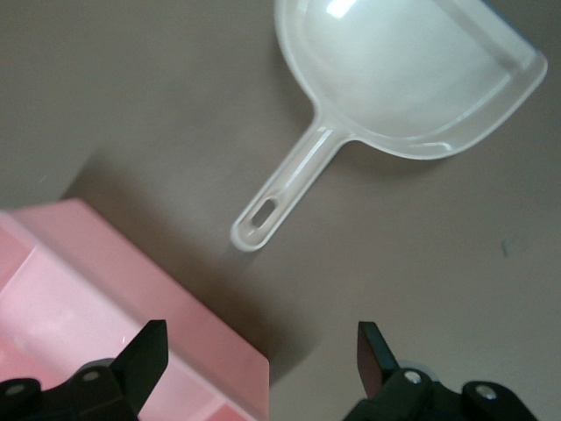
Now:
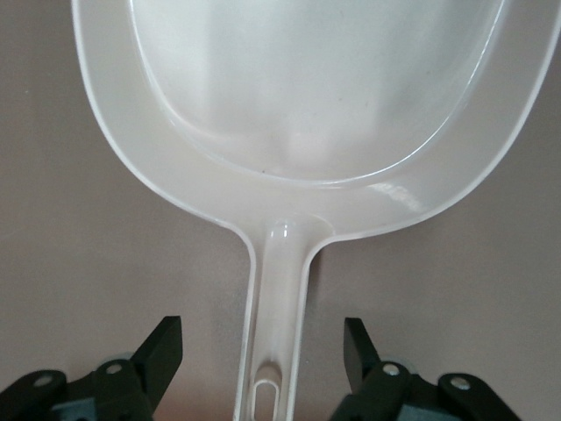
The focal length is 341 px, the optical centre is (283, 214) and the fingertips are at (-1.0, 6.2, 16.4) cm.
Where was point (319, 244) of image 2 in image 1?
[349, 138]
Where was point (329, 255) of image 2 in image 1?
[338, 171]
